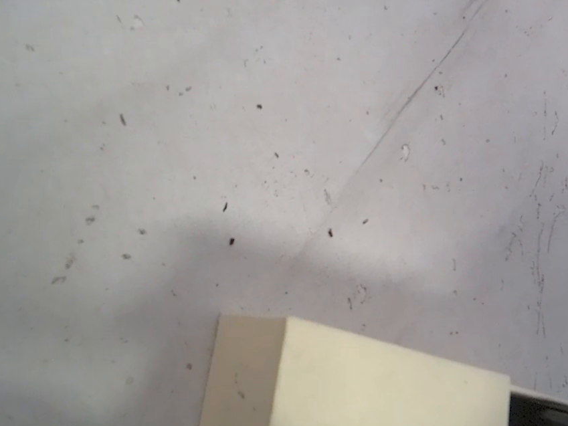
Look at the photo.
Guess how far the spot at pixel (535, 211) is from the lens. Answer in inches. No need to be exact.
Maybe 8 inches.
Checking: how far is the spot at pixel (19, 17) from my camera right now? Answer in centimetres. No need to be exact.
11 centimetres or so.
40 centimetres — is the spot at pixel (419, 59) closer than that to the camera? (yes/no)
Yes.
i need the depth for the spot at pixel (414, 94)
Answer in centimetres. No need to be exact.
About 18 centimetres.
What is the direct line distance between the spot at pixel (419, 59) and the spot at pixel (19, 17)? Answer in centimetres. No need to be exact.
Around 14 centimetres.
